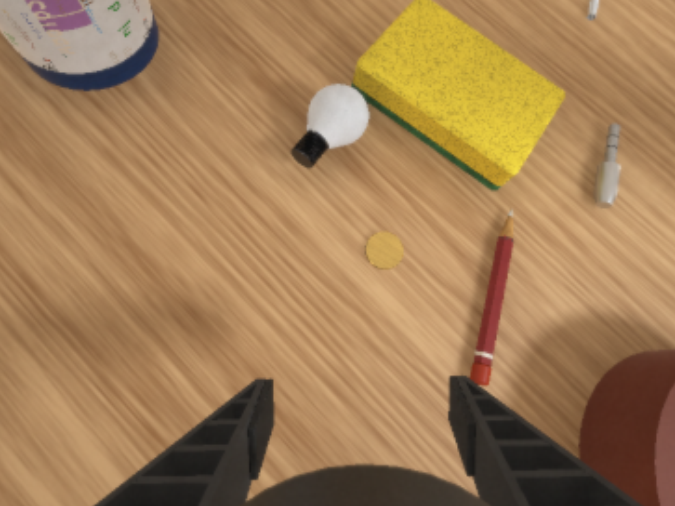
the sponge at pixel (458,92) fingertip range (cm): 16.8
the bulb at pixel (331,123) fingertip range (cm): 13.2
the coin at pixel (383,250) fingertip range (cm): 10.3
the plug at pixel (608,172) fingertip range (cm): 20.3
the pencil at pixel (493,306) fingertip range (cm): 11.0
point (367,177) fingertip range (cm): 13.2
